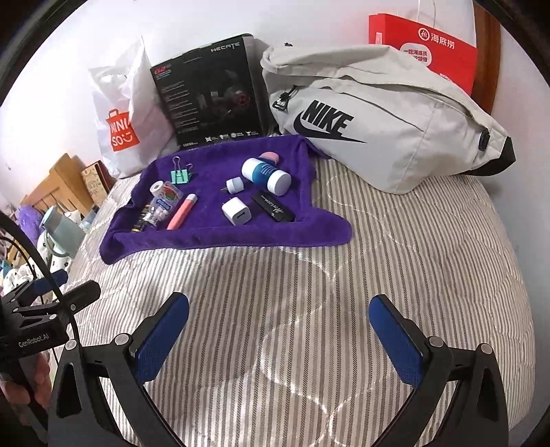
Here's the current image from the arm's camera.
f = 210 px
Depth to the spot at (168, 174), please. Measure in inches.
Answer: 15.4 inches
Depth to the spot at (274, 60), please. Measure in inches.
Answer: 10.5 inches
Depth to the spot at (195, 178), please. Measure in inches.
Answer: 14.6 inches
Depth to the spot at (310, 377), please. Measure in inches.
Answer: 6.7 inches
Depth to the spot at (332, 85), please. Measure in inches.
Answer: 10.4 inches
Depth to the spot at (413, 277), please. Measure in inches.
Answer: 8.3 inches
